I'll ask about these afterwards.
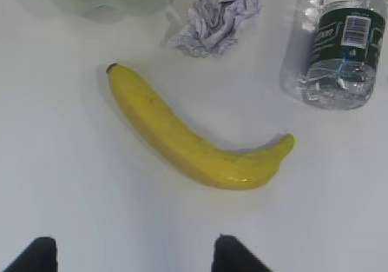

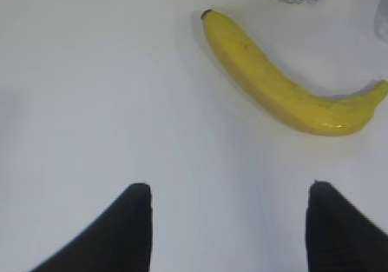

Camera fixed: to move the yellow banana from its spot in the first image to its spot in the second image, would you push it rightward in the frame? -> Yes
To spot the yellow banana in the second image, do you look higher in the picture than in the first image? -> Yes
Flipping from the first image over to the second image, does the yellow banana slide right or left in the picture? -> Right
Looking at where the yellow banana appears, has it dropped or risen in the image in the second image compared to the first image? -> Risen
